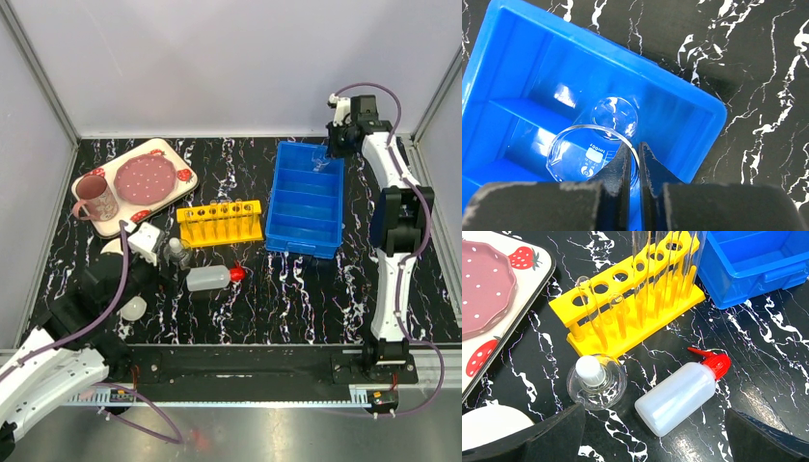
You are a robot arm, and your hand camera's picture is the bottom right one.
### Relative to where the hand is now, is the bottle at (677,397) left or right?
Right.

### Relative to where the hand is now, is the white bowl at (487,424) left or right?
Left.

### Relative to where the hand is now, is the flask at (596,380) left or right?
Left.

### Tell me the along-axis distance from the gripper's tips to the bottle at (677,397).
Approximately 0.099 m.

